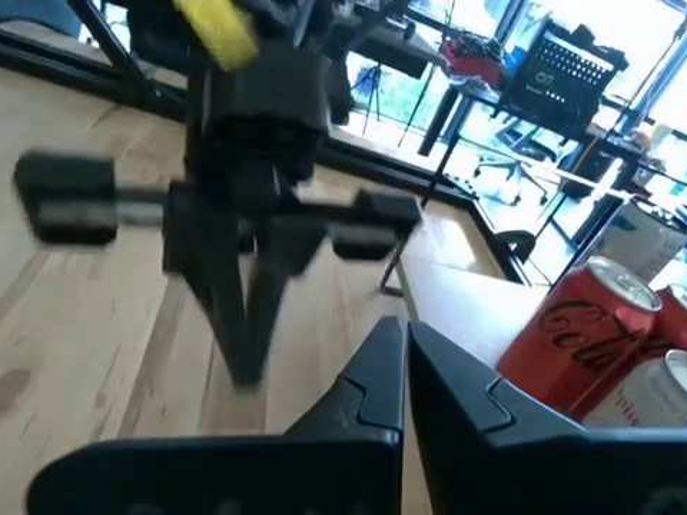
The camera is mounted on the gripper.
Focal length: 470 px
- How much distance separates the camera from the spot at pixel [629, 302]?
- 284 millimetres
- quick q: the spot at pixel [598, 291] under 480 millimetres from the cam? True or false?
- True
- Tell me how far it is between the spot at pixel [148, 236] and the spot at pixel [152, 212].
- 234 millimetres
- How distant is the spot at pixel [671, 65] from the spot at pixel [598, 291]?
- 4501 millimetres
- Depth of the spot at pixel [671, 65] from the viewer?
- 3637 millimetres
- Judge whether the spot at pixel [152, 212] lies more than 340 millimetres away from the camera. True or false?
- False
